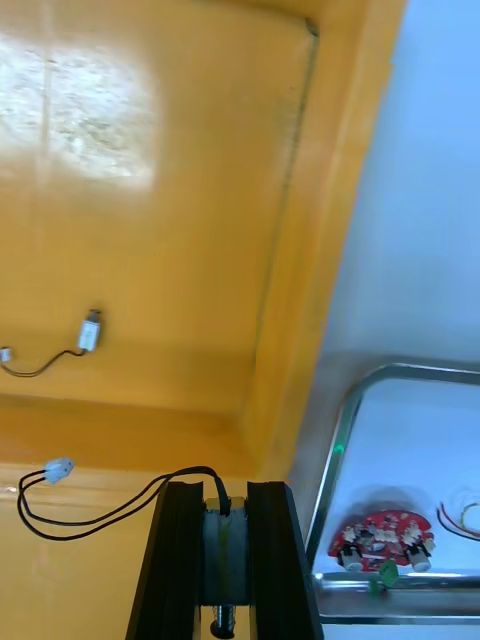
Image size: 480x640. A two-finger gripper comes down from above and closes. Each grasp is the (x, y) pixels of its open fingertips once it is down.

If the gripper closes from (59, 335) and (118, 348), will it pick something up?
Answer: Yes

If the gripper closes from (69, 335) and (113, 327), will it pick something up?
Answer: Yes

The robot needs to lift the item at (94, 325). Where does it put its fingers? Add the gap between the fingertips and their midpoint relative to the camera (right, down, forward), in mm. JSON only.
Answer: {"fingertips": [[67, 325], [114, 337]], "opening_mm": 32, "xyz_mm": [-96, 14, 271]}

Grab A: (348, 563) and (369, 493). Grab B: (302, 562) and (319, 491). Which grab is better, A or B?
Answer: A

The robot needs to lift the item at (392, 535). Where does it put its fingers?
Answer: [[359, 503], [436, 534]]

